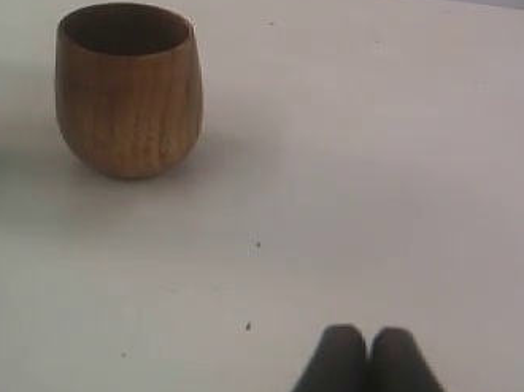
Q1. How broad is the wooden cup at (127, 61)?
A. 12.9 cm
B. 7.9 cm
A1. B. 7.9 cm

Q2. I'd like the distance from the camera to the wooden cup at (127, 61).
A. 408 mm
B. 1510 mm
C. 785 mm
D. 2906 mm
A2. A. 408 mm

